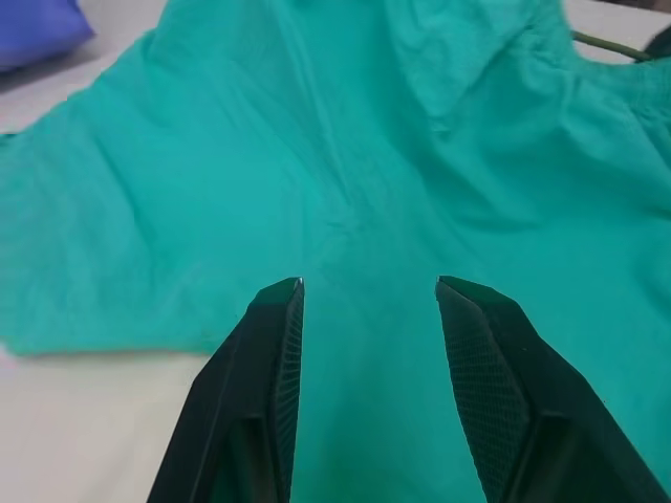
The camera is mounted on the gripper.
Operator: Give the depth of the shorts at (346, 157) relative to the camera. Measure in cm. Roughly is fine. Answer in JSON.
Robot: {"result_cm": 23}
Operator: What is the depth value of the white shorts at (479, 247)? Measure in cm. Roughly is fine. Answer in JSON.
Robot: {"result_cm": null}
